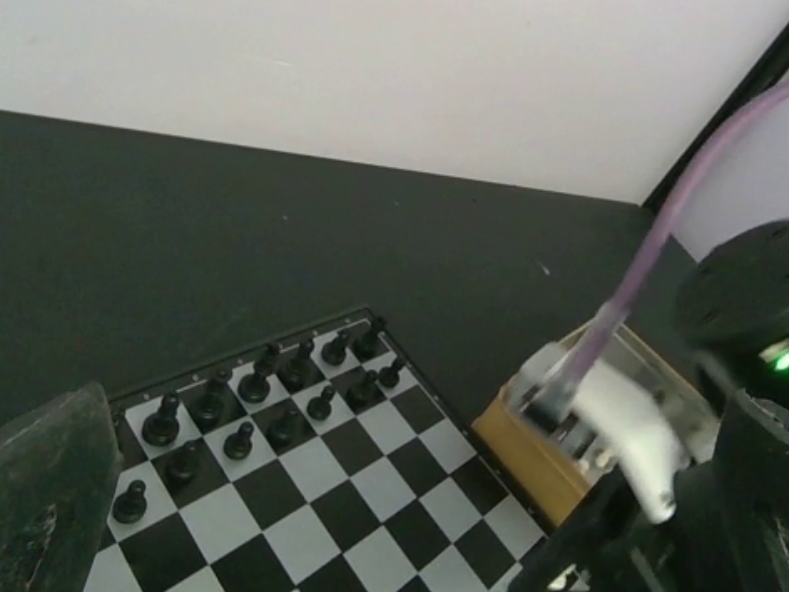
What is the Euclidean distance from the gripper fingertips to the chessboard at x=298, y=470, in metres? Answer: 0.312 metres.
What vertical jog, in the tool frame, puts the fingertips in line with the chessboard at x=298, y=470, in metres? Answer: Down 0.228 metres.
